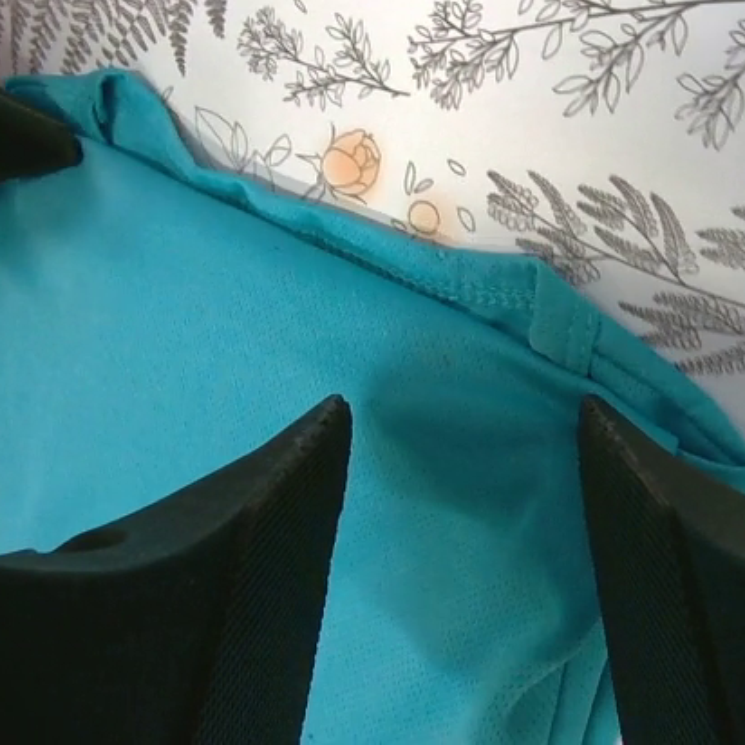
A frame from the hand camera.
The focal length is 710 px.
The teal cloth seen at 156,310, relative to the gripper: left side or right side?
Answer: Left.
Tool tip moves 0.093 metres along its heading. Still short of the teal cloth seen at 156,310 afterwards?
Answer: No.
